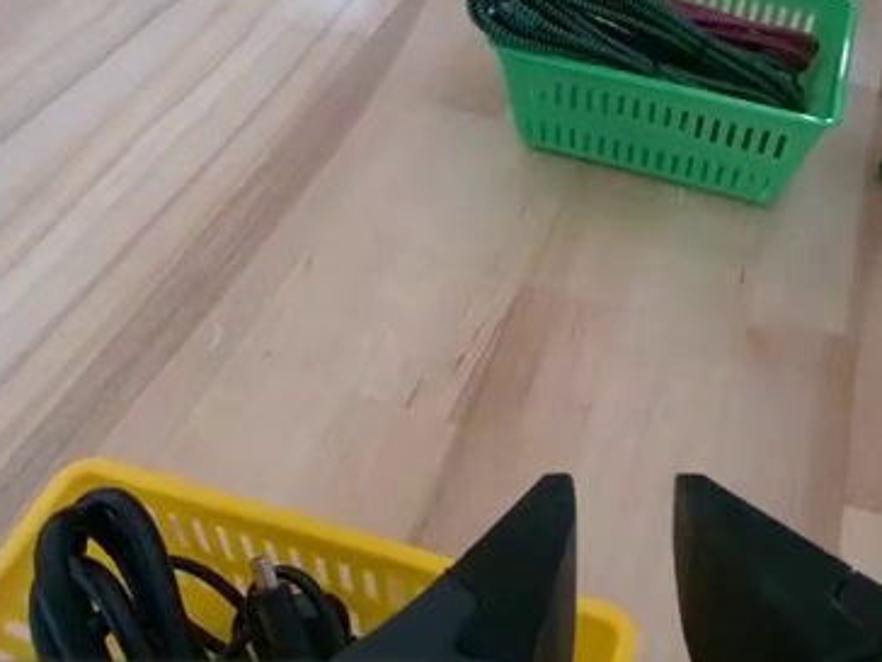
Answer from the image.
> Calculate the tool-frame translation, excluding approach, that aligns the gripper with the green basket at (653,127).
right: 30 mm / up: 42 mm
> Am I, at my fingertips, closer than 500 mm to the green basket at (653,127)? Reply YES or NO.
YES
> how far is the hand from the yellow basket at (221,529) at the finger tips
135 mm
